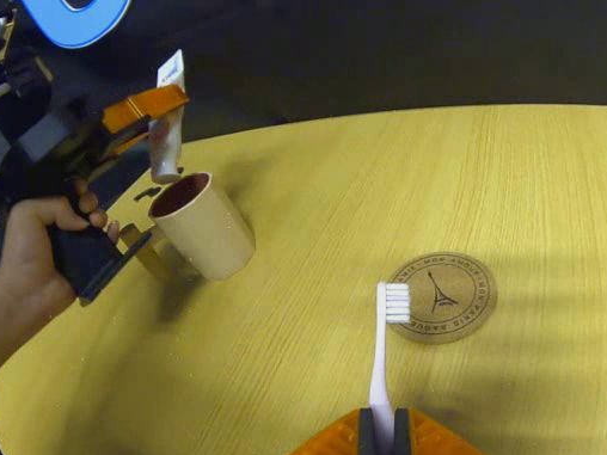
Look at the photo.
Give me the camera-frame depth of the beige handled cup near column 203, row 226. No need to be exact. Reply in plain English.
Around 36 cm.
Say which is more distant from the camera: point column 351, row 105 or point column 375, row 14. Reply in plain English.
That's point column 351, row 105.
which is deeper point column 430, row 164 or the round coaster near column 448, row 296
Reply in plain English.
I think point column 430, row 164.
